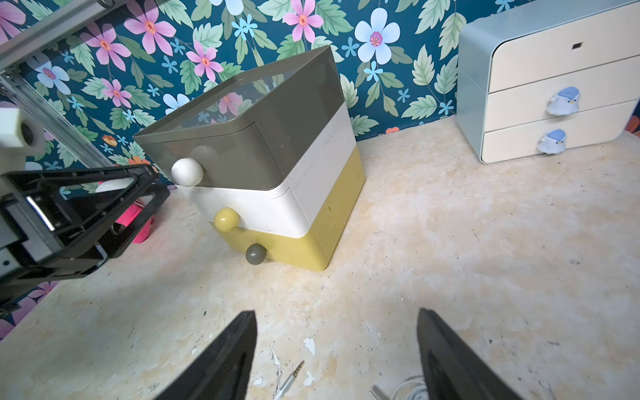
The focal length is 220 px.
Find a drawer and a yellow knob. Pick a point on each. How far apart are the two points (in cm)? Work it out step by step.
Drawer: pixel (541, 56), depth: about 26.5 cm
Yellow knob: pixel (227, 218), depth: about 27.4 cm
Difference in the image plane: about 41.6 cm
Depth difference = 27.4 - 26.5 = 0.9 cm
Total distance = sqrt(difference in the image plane^2 + depth difference^2) = sqrt(41.6^2 + 0.9^2) = 41.6 cm
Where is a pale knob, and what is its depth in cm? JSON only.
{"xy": [187, 172], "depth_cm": 22.9}
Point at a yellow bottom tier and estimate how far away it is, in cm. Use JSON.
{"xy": [305, 252], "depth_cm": 28.4}
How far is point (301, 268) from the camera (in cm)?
32.9
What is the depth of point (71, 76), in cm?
54.1
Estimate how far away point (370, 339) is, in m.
0.236
